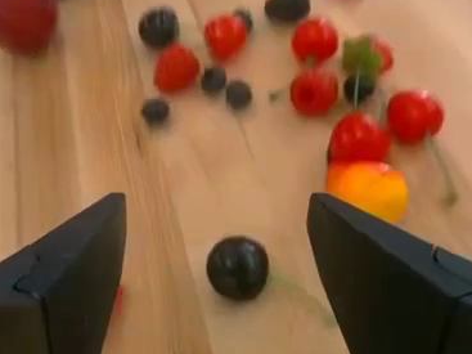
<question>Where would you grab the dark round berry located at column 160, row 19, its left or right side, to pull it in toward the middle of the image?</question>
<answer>right</answer>
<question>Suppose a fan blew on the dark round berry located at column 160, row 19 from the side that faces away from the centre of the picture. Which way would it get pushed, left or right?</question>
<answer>right</answer>
